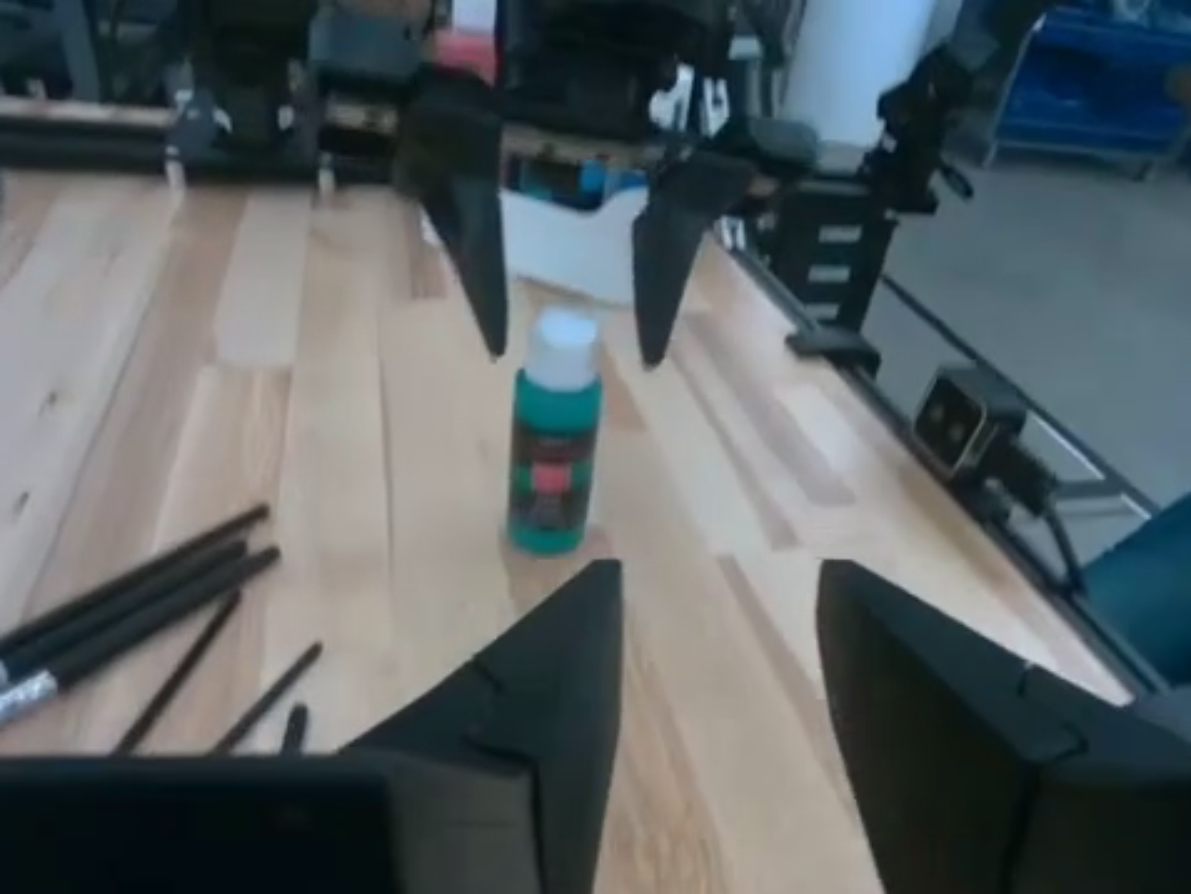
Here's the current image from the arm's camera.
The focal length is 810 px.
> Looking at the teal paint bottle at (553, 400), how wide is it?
32 mm
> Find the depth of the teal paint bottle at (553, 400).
295 mm
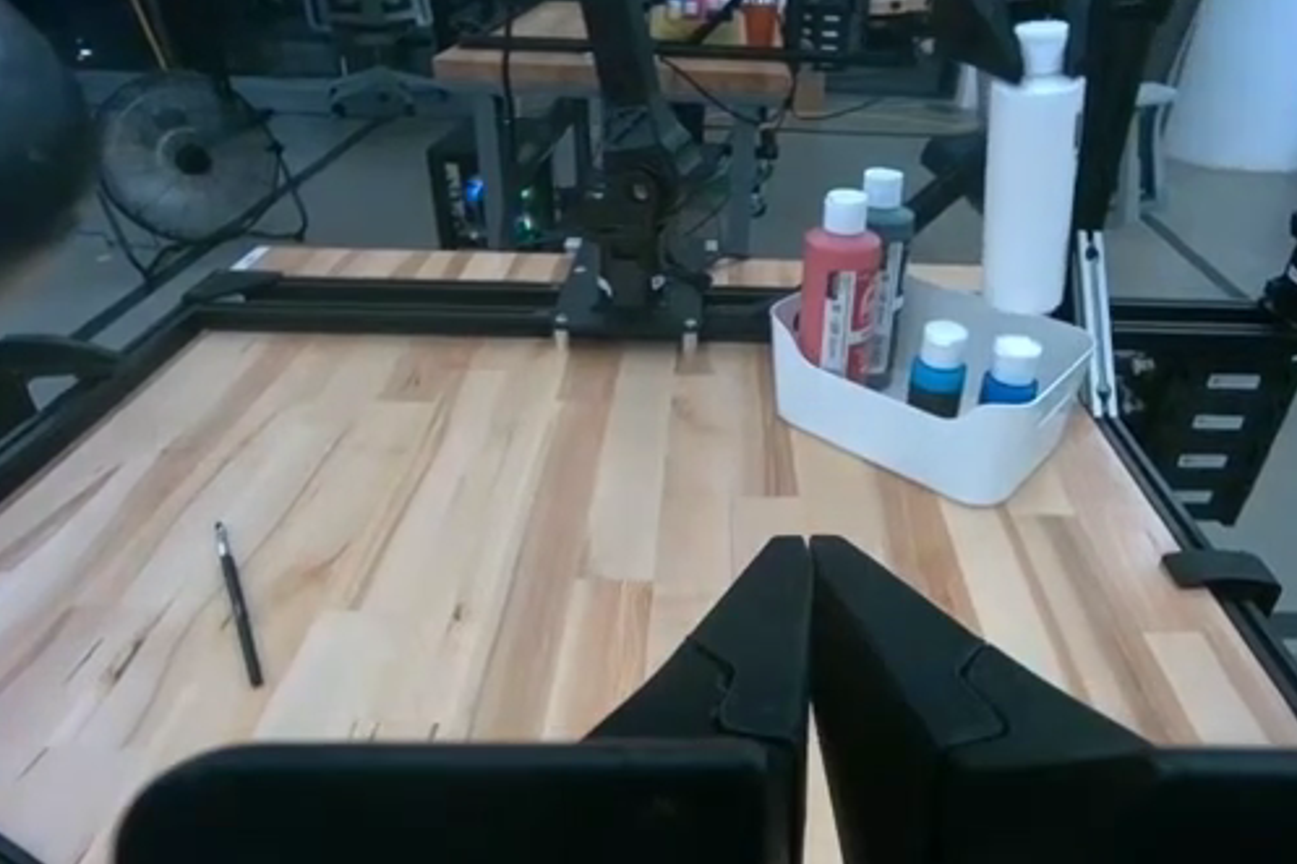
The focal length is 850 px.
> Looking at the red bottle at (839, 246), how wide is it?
48 mm
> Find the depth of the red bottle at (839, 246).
540 mm
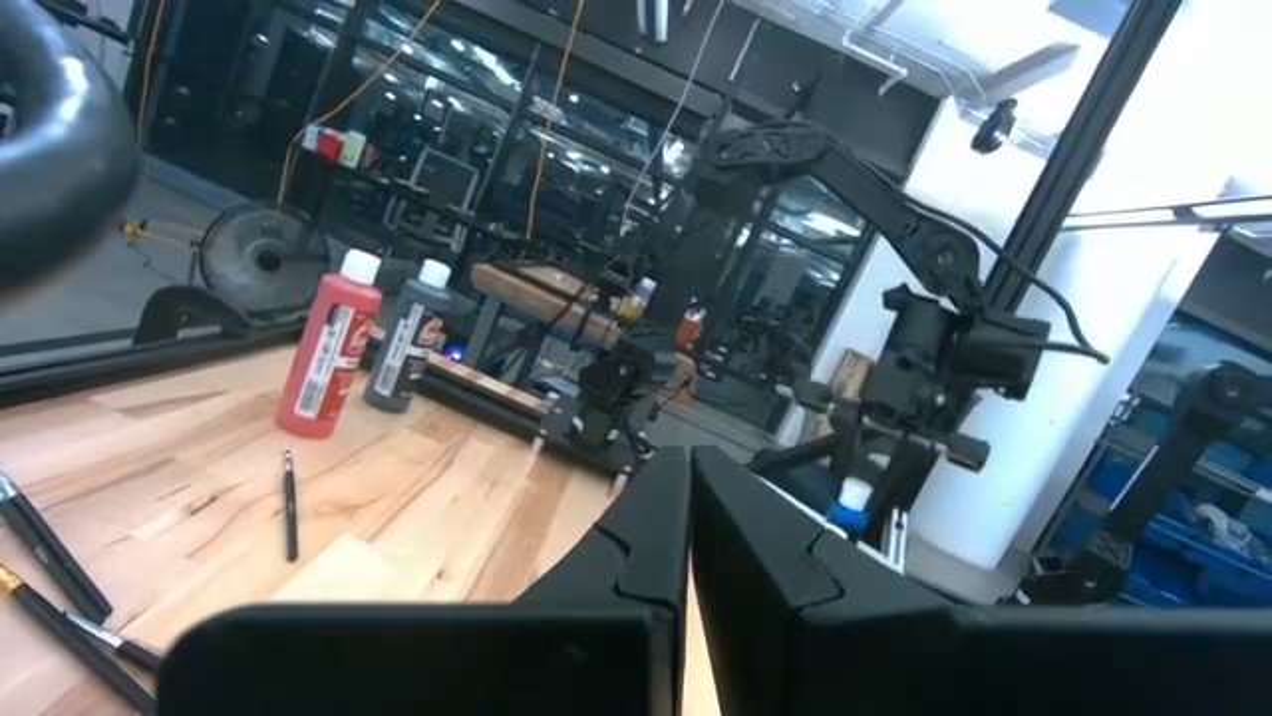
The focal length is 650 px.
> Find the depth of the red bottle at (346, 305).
532 mm
